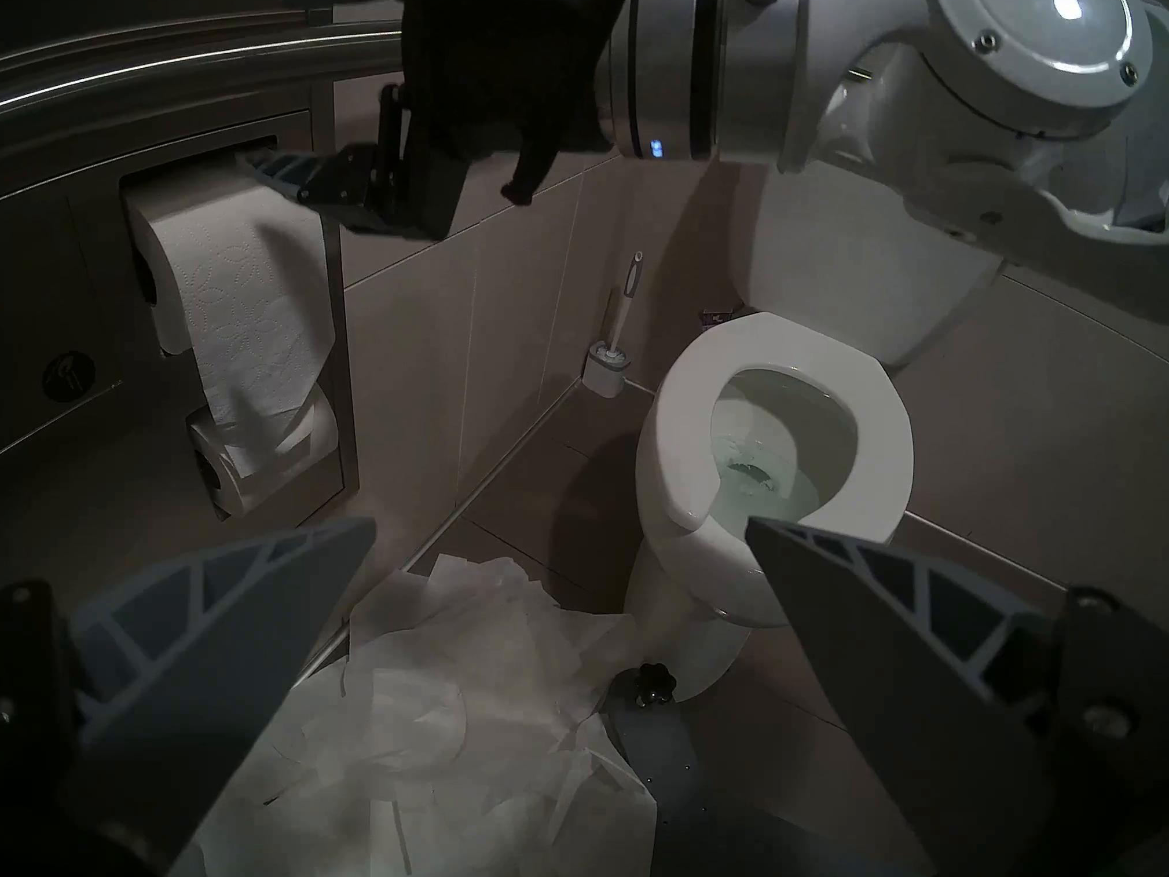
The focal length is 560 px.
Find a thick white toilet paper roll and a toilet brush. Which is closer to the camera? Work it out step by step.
Thick white toilet paper roll: at (238, 261), depth: about 36.4 cm
Toilet brush: at (608, 361), depth: about 140.0 cm
Depths: 36.4 < 140.0
Answer: thick white toilet paper roll
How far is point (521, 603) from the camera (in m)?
0.89
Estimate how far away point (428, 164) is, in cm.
21.1
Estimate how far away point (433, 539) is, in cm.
104.2
